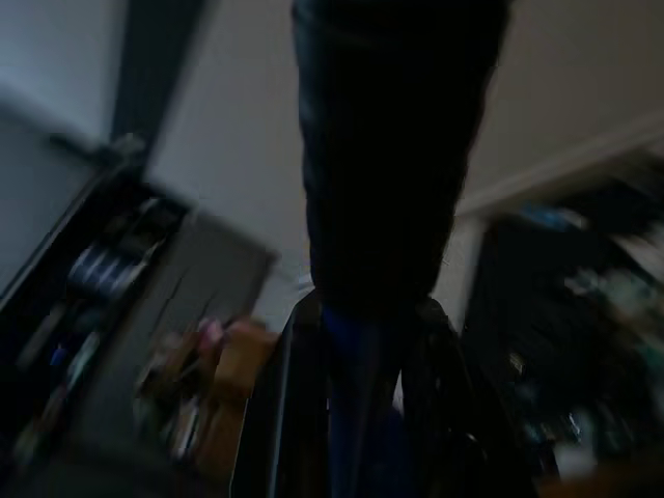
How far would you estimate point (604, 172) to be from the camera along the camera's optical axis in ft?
2.92

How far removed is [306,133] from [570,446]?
801 mm

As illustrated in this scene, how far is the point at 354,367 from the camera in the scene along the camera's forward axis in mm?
83

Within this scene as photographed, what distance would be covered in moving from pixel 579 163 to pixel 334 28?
3.312 feet

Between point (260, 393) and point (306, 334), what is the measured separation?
0.043 ft

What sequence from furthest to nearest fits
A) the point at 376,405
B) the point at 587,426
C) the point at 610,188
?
1. the point at 610,188
2. the point at 587,426
3. the point at 376,405

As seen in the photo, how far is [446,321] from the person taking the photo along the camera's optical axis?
8.4cm

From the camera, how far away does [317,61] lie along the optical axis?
68 millimetres

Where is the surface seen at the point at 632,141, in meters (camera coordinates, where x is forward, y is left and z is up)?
(0.829, -0.613, 0.223)

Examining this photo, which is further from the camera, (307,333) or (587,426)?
(587,426)

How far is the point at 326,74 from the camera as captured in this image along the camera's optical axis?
0.223 feet

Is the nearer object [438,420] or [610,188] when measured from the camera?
[438,420]

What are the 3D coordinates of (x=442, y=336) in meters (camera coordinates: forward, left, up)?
(0.076, -0.020, -0.016)

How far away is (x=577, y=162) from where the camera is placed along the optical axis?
0.90 m

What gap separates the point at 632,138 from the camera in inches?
32.57

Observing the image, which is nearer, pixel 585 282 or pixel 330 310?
pixel 330 310

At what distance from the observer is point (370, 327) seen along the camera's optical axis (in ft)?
0.26

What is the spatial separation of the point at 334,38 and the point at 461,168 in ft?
0.11

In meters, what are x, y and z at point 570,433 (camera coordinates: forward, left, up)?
(0.681, -0.398, -0.305)

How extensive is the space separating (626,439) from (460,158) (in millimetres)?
728

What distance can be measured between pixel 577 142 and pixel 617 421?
560 mm

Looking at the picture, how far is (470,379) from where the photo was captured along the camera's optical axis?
0.231ft

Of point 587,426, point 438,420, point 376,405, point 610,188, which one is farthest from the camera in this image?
point 610,188
